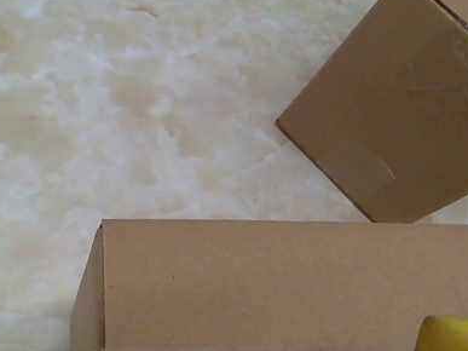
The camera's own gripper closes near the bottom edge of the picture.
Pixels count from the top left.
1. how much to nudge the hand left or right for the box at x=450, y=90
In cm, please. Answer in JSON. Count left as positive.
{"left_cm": -15.6}
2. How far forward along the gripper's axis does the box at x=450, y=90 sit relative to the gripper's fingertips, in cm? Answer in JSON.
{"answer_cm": 20.5}
